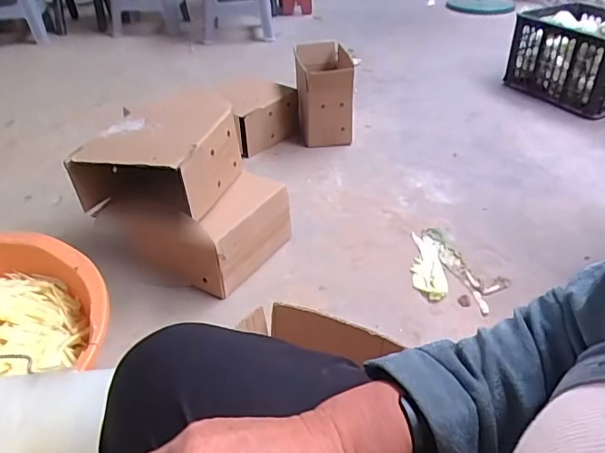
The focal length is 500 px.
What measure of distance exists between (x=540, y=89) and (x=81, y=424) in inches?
85.38

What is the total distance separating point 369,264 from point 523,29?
1.508 meters

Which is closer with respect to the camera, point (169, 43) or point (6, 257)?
point (6, 257)

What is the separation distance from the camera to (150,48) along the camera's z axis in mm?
2475

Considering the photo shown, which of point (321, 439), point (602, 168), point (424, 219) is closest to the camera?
point (321, 439)

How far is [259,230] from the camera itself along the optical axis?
1.092 metres

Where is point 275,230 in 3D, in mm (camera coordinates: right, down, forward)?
(-60, 9, 1137)

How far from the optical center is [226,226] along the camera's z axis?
44.33 inches

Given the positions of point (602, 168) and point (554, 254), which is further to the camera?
point (602, 168)

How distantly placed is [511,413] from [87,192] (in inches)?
37.75

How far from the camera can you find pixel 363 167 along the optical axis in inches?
61.62

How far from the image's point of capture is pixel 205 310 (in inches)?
40.35

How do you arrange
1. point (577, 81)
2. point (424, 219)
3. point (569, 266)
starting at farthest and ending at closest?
point (577, 81)
point (424, 219)
point (569, 266)

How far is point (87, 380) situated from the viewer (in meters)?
0.576

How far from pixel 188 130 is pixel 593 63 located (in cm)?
161.6

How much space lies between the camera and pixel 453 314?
1024 millimetres

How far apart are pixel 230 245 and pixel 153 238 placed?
16.3cm

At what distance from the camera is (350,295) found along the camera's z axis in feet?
3.499

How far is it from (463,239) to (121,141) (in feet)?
2.702

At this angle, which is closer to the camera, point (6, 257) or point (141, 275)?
point (6, 257)

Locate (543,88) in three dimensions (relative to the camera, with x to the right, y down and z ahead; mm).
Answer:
(1010, -578, 2104)

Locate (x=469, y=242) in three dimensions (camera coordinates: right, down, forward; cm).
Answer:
(40.8, 3.9, 122.9)

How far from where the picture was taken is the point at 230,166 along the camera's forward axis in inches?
44.32
